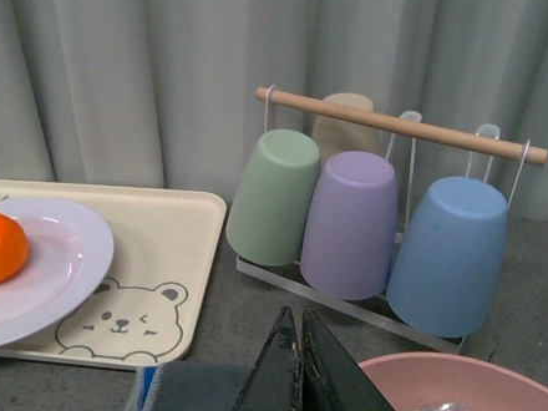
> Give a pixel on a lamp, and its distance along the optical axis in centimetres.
There isn't a lamp in this view.
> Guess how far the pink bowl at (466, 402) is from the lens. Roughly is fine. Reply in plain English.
Close to 31 centimeters.
